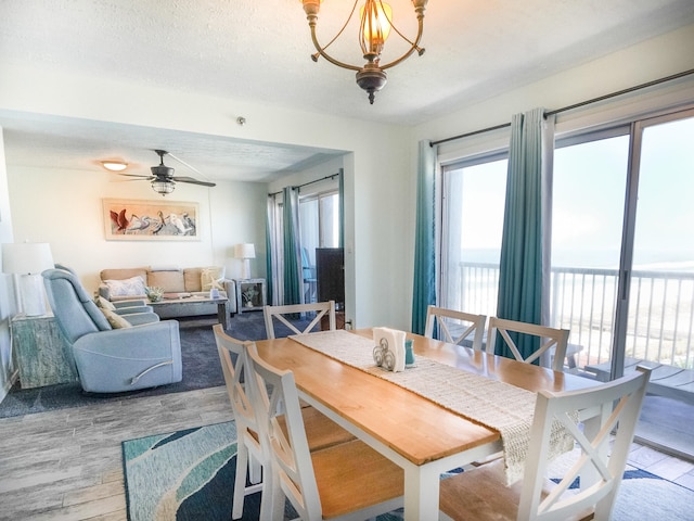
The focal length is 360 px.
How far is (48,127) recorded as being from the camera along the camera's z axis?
11.5ft

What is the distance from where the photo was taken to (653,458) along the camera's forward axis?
2137 millimetres

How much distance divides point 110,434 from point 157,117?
2.31m

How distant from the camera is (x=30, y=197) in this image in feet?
17.7

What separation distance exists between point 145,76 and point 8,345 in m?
2.65

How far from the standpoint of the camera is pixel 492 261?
3.38 metres

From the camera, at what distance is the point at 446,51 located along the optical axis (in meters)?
2.28

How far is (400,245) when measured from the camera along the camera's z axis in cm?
400

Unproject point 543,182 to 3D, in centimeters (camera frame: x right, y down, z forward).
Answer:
(141, -56, 261)

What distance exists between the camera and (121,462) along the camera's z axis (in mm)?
2109

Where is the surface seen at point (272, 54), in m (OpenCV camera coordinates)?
(-0.47, -1.29, 2.28)

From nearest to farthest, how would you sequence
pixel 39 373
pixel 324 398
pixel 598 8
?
pixel 324 398 → pixel 598 8 → pixel 39 373

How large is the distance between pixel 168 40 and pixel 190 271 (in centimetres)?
476

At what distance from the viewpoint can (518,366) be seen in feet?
5.26

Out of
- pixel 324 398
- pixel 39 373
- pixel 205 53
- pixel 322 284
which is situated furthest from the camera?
pixel 322 284

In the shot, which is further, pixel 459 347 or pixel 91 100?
pixel 91 100

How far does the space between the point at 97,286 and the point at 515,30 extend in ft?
21.1

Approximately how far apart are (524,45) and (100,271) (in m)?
6.37

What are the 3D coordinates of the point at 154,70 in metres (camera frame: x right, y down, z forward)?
(-1.31, -1.30, 2.47)

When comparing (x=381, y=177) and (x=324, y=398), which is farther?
(x=381, y=177)

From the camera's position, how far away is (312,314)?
20.1 feet

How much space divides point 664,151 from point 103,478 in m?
3.75

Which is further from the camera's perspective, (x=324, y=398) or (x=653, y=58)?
(x=653, y=58)
